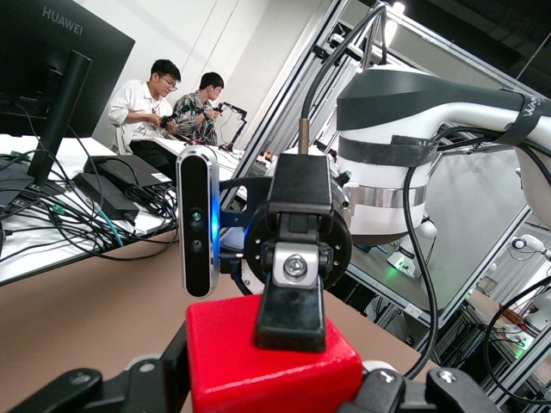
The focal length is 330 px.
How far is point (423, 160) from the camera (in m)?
0.336
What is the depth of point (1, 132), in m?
0.698
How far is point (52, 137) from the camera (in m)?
0.730
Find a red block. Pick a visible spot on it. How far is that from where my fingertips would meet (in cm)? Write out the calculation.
Where the fingertips would meet: pixel (257, 336), depth ≈ 16.4 cm
Red block: pixel (239, 378), depth ≈ 9.6 cm
Ahead = object depth - fingertip depth = 9.6 - 16.4 = -6.8 cm
Right of the fingertips ≈ -0.1 cm
Down from the fingertips ≈ -1.3 cm
Straight-line distance = √(ahead² + right² + down²) = √((-6.8)² + (-0.1)² + (-1.3)²) = 6.9 cm
